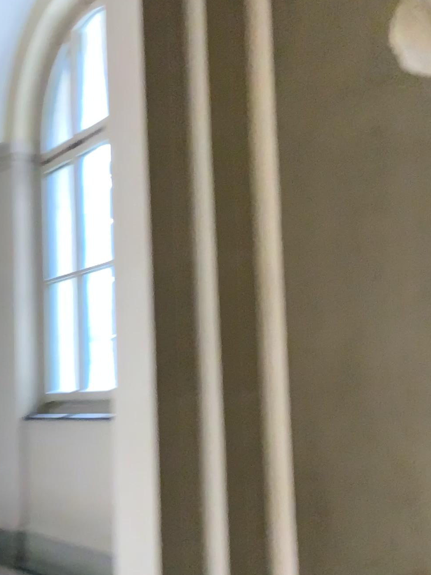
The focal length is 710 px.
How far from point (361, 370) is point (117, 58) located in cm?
151

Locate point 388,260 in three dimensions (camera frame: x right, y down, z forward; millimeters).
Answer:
(606, -94, 2463)

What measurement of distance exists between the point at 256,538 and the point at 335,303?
86 centimetres

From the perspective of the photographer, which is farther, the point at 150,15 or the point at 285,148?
the point at 150,15

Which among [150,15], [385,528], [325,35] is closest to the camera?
[385,528]

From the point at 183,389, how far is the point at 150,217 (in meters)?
0.64

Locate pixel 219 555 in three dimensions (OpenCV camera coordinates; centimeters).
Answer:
(1, 92, 239)

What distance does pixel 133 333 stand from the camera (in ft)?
8.50

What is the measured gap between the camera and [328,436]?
2.36 m

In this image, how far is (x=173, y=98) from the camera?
2688 millimetres

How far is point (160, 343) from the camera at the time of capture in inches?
101

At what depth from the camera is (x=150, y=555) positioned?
2.45m

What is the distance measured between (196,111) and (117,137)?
33 cm

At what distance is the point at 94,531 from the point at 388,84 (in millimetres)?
3373

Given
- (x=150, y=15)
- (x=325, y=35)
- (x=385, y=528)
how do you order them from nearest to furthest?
1. (x=385, y=528)
2. (x=325, y=35)
3. (x=150, y=15)

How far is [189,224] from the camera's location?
2611 millimetres

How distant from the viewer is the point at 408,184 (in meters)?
2.49

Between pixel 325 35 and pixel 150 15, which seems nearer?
pixel 325 35

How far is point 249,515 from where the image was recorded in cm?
241

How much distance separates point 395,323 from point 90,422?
2811mm

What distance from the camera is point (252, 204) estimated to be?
2.58 m

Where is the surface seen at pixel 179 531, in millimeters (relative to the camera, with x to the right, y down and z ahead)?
(-127, 871, 2490)
